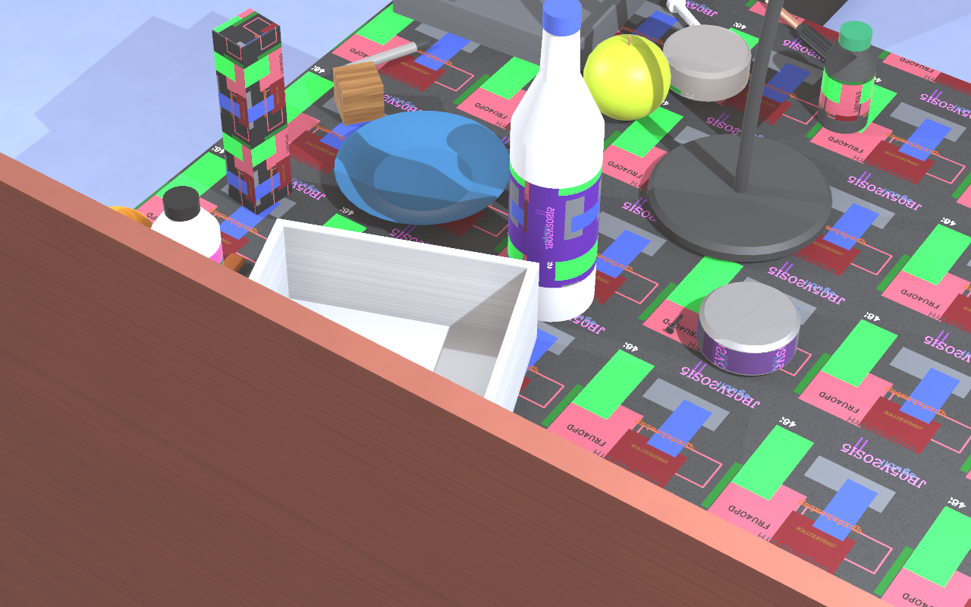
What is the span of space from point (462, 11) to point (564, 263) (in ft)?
1.360

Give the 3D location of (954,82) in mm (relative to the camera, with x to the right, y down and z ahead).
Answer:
(457, -215, 2010)

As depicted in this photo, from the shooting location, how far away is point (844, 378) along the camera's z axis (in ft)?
5.639

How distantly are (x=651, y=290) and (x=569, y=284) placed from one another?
0.304 feet

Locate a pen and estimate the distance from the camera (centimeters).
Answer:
[393,53], 202.1 centimeters

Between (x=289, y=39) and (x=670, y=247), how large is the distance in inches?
60.81

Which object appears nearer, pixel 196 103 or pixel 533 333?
pixel 533 333

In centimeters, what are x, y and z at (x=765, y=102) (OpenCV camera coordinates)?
(27.0, -19.3, 198.4)

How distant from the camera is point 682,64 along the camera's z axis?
6.460 ft

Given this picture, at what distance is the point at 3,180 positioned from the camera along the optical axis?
1285 millimetres

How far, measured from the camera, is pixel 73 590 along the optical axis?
1.579 metres

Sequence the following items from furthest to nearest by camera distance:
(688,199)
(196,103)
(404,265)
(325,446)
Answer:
(196,103)
(688,199)
(404,265)
(325,446)

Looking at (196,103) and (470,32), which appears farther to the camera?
(196,103)

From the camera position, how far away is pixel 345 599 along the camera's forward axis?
1338 millimetres

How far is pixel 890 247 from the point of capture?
183.6 cm

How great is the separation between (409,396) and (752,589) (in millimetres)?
223

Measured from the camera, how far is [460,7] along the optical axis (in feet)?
6.667

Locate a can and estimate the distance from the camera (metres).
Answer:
[707,62], 1.972 metres

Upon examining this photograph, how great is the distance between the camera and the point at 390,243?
170.7 cm
